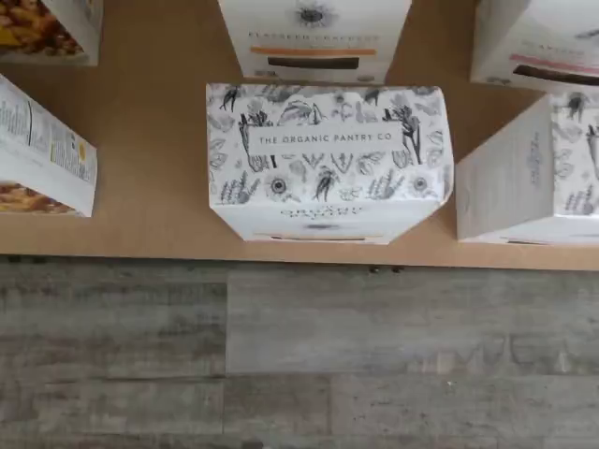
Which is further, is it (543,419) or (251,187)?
(543,419)

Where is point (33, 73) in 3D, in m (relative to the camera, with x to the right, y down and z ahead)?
(-0.229, -0.135, 0.474)

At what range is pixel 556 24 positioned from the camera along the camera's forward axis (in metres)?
0.363

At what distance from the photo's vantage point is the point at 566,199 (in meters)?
0.285

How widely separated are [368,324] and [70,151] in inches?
11.58

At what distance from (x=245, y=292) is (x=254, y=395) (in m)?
0.094

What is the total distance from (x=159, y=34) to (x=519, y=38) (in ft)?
0.947

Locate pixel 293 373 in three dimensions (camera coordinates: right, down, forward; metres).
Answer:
(-0.013, 0.128, 0.521)

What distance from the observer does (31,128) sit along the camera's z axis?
348 mm

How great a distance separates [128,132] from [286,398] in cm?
27.3

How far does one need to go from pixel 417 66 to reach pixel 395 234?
16.6 centimetres

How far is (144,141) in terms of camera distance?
0.470 metres

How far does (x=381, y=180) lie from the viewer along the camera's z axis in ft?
0.924

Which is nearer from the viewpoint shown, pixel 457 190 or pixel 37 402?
pixel 457 190

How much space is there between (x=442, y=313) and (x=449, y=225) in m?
0.104

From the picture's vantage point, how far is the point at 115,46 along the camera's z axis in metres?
0.480

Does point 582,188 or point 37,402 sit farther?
point 37,402

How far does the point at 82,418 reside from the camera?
0.514 meters

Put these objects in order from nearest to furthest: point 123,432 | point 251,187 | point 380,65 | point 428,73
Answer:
1. point 251,187
2. point 380,65
3. point 428,73
4. point 123,432

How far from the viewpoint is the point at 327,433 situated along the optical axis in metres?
0.514

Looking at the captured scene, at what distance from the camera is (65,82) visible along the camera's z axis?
47.5cm

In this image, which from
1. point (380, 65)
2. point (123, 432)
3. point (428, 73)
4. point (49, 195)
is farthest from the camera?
point (123, 432)

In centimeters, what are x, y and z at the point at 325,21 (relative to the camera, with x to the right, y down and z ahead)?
(1.2, -13.9, 37.1)
